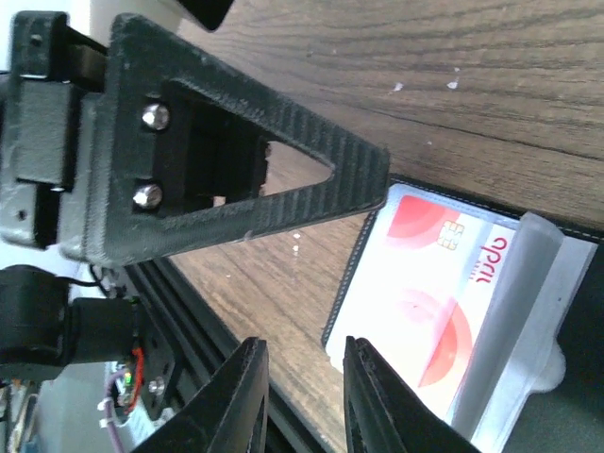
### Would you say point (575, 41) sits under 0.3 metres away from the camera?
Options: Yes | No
Yes

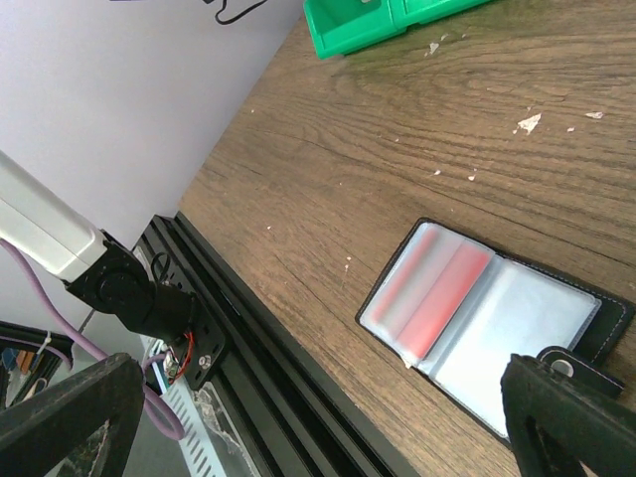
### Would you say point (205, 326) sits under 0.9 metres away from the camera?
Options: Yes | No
Yes

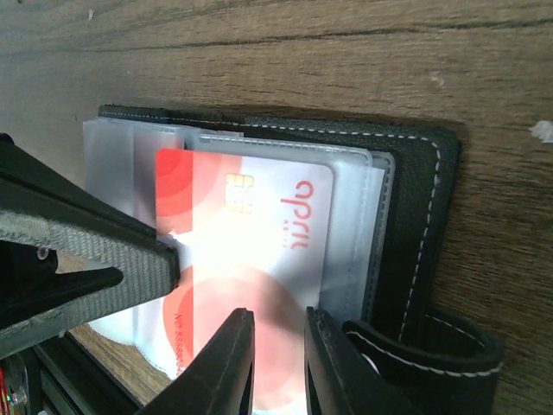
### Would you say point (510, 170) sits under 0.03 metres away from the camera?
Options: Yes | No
No

